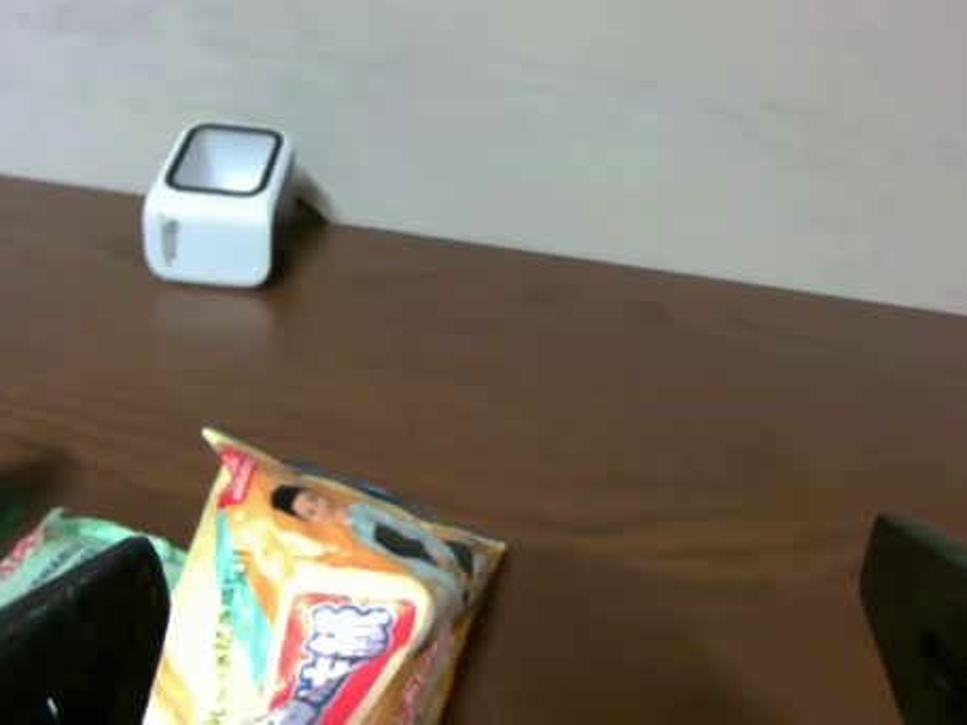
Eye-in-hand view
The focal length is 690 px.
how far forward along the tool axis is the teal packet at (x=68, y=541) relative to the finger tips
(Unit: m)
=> Approximately 0.118 m.
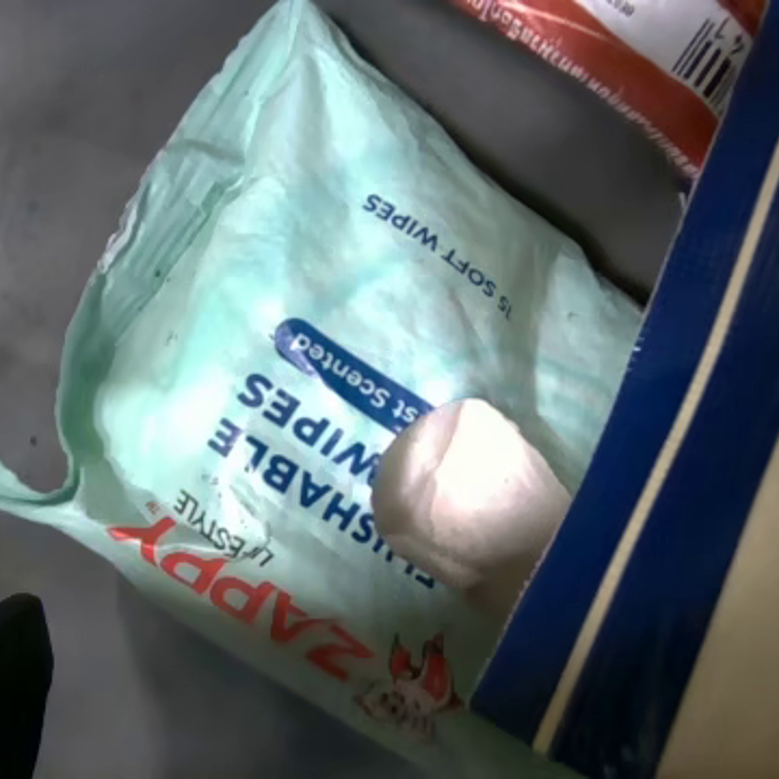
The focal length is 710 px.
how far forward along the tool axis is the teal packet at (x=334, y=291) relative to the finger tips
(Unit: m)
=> Approximately 0.010 m.
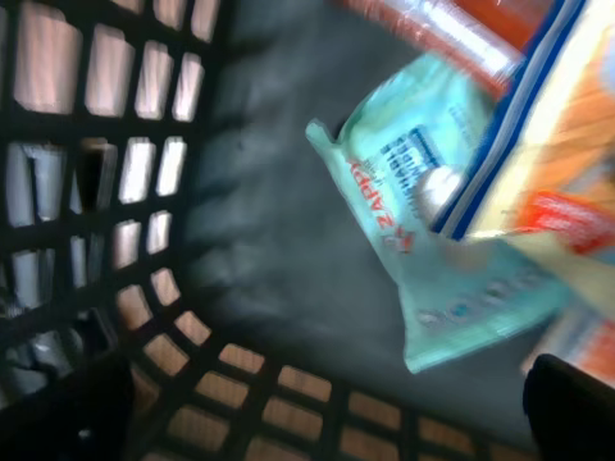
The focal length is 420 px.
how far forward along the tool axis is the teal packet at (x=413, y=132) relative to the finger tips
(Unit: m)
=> Approximately 0.098 m.
